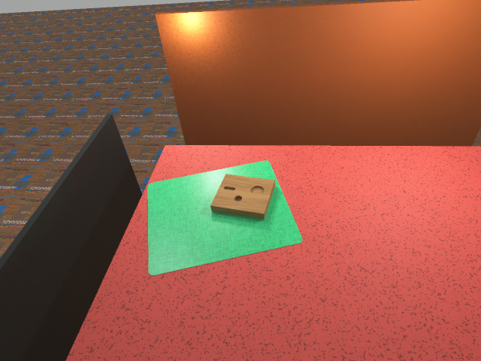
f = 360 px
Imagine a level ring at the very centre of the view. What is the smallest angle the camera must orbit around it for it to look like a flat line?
42 deg
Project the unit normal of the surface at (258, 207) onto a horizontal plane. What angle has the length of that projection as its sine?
0 deg
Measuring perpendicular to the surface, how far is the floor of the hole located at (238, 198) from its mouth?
1 centimeter
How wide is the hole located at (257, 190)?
4 centimeters
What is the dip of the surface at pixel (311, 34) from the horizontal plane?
90 deg
